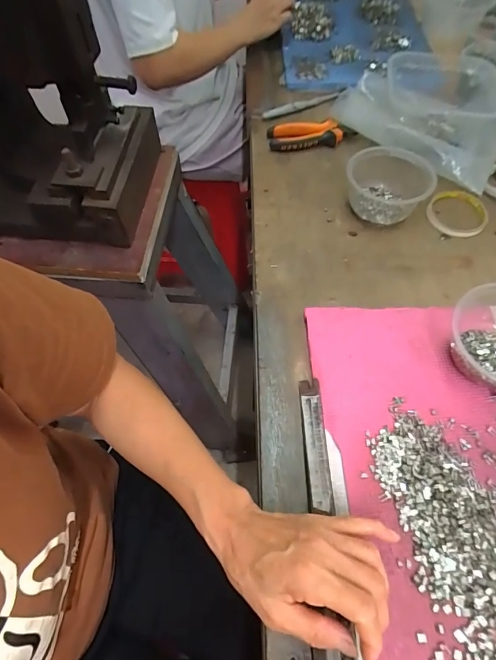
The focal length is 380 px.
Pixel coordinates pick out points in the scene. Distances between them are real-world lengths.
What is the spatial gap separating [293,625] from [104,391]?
0.806 ft

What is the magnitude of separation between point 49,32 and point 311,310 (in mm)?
411

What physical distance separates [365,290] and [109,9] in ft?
2.21

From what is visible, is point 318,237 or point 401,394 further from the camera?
point 318,237

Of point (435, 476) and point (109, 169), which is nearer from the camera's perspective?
point (435, 476)

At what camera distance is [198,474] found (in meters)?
0.33

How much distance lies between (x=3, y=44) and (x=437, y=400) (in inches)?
23.52

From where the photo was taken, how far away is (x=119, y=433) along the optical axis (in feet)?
1.16

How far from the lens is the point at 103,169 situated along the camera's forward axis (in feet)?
1.68

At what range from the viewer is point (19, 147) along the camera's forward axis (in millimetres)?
512

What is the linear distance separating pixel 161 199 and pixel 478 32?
759 millimetres

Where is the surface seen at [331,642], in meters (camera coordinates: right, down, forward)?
(0.059, 0.221, 0.268)

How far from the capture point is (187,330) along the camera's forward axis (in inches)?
50.13

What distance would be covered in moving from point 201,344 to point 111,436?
91.5 cm

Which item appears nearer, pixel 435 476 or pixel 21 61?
pixel 435 476

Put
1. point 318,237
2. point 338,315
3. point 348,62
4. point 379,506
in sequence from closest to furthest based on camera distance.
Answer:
point 379,506 < point 338,315 < point 318,237 < point 348,62

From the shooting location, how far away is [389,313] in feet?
1.50

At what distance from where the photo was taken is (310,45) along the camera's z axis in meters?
0.83

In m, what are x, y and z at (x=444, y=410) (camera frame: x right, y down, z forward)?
(0.203, 0.083, 0.393)

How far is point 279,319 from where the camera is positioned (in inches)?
18.18

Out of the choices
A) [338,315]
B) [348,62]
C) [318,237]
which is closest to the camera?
[338,315]

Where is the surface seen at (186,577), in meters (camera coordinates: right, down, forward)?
(-0.080, 0.320, 0.490)

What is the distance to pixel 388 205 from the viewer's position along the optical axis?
533mm
